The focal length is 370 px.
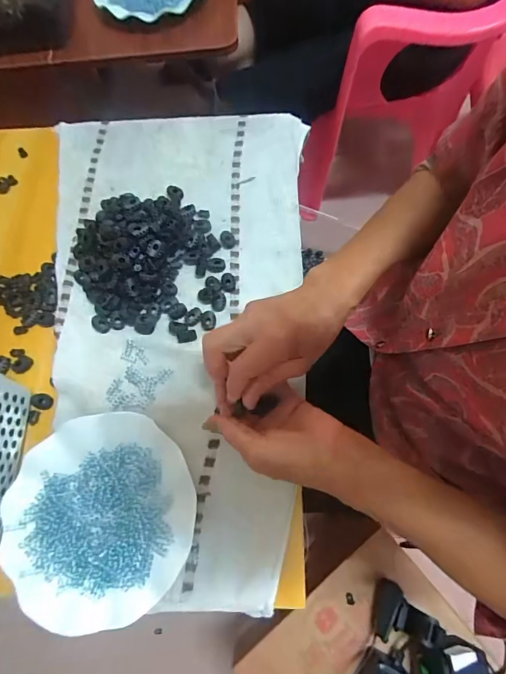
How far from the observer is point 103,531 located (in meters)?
0.351

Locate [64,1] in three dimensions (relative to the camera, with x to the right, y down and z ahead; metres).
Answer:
(-0.292, -0.518, 0.556)

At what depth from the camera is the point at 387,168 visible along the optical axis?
45.84 inches

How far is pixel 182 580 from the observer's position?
0.347 m

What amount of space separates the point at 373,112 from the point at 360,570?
35.44 inches

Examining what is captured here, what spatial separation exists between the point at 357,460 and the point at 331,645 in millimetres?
433

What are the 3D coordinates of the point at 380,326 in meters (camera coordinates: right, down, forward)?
(0.144, -0.012, 0.416)

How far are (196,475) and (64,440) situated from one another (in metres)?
0.141

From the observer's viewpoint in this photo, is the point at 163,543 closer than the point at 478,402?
No

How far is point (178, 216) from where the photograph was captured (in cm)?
46.1

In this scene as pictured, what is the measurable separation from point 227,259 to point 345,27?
600 mm

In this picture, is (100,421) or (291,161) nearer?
(100,421)

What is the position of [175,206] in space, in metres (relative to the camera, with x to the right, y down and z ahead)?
(-0.100, -0.170, 0.472)

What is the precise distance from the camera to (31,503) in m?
0.359

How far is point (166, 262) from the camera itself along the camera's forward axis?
0.447m

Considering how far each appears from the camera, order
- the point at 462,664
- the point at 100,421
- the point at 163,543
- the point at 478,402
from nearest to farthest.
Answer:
1. the point at 478,402
2. the point at 163,543
3. the point at 100,421
4. the point at 462,664

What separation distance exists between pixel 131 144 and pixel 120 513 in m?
0.474

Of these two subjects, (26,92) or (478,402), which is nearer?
(478,402)

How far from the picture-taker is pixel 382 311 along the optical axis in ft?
1.394

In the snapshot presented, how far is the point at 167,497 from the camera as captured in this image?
0.359 m

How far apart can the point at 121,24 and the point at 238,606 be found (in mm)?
764

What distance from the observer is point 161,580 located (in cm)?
33.1

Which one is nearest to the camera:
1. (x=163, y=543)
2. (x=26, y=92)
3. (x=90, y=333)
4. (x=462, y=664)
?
(x=163, y=543)
